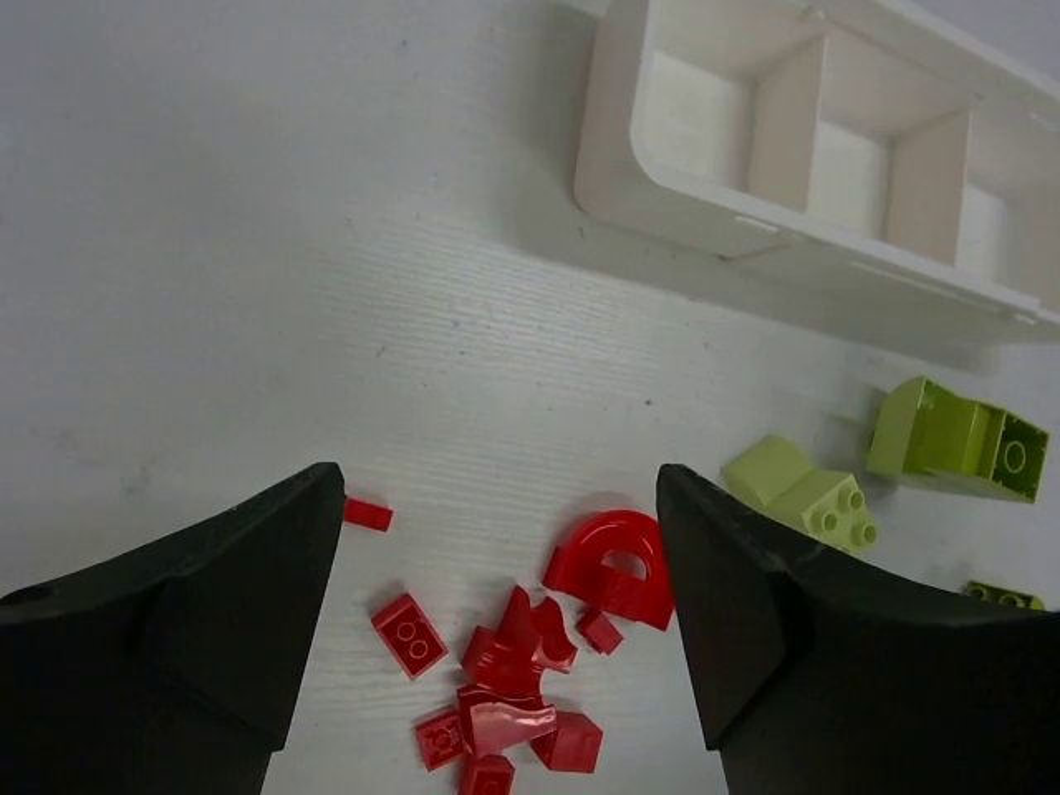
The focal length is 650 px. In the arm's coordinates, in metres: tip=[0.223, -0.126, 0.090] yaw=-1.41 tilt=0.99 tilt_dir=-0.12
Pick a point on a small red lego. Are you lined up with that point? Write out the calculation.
Small red lego: pixel (403, 625)
Going straight down, the gripper lands at: (423, 463)
Gap right in the image ≈ -0.009 m
Gap up in the image ≈ -0.054 m
Image right, in the arm's axes = (cos(yaw), sin(yaw)) = (cos(-1.41), sin(-1.41)) = (0.160, -0.987)
Image up, in the arm's axes = (-sin(yaw), cos(yaw)) = (0.987, 0.160)
Move = gap right × image right + gap up × image up = -0.009 × (0.160, -0.987) + (-0.054) × (0.987, 0.160) = (-0.055, 0.000) m
Goal = tip + move = (0.223, -0.126) + (-0.055, 0.000) = (0.168, -0.126) m
Distance to move = √((-0.055)² + 0.000²) = 0.055 m
Lined up (within 0.02 m)? 0.055 ≥ 0.02, so no
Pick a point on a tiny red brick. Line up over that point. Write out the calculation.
Tiny red brick: pixel (358, 512)
Going straight down, the gripper lands at: (423, 463)
Gap right in the image ≈ -0.024 m
Gap up in the image ≈ -0.015 m
Image right, in the arm's axes = (cos(yaw), sin(yaw)) = (cos(-1.41), sin(-1.41)) = (0.160, -0.987)
Image up, in the arm's axes = (-sin(yaw), cos(yaw)) = (0.987, 0.160)
Move = gap right × image right + gap up × image up = -0.024 × (0.160, -0.987) + (-0.015) × (0.987, 0.160) = (-0.019, 0.021) m
Goal = tip + move = (0.223, -0.126) + (-0.019, 0.021) = (0.204, -0.105) m
Distance to move = √((-0.019)² + 0.021²) = 0.028 m
Lined up to begin with (within 0.02 m)? 0.028 ≥ 0.02, so no
